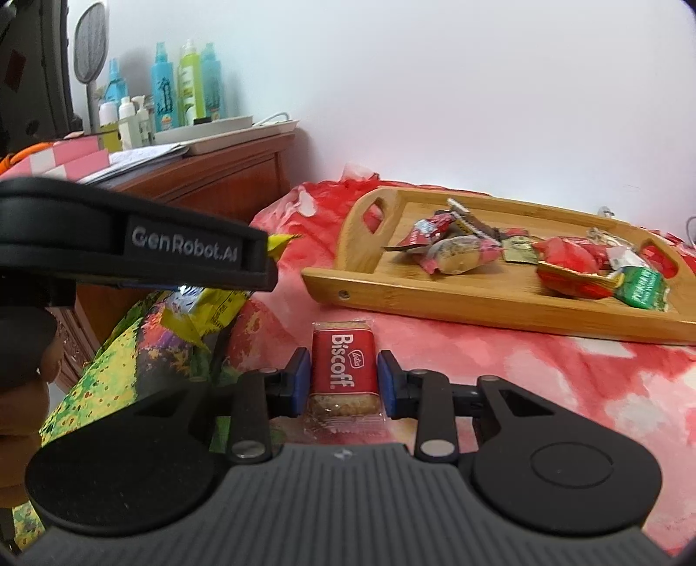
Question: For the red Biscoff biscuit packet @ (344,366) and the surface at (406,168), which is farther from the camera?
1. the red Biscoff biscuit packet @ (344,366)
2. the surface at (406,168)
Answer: 2. the surface at (406,168)

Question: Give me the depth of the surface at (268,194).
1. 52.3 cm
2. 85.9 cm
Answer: 1. 52.3 cm

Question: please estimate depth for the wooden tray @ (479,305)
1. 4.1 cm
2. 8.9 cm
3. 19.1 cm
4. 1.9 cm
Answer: 3. 19.1 cm

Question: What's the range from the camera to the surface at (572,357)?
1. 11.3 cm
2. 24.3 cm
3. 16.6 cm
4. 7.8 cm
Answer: 3. 16.6 cm

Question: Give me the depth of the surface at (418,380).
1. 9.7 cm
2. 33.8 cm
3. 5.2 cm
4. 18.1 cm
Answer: 1. 9.7 cm

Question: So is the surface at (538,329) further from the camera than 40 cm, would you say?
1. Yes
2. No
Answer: 2. No

